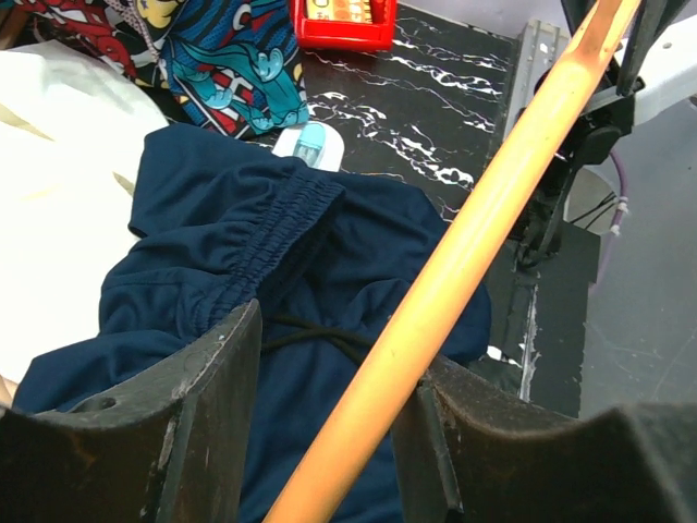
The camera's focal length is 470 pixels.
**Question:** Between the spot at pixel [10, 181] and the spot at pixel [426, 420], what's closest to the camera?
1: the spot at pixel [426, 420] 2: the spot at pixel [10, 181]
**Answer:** 1: the spot at pixel [426, 420]

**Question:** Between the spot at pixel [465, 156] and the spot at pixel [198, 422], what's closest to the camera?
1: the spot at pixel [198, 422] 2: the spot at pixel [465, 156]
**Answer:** 1: the spot at pixel [198, 422]

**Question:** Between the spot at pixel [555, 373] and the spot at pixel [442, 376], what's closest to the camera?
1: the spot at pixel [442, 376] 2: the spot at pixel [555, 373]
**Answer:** 1: the spot at pixel [442, 376]

